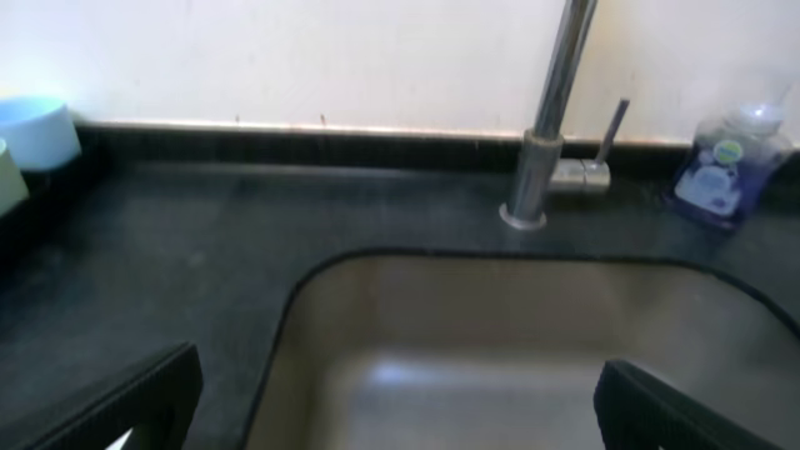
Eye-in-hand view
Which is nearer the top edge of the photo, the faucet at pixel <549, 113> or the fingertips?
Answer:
The faucet at pixel <549, 113>
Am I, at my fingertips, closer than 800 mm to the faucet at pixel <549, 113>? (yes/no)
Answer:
Yes
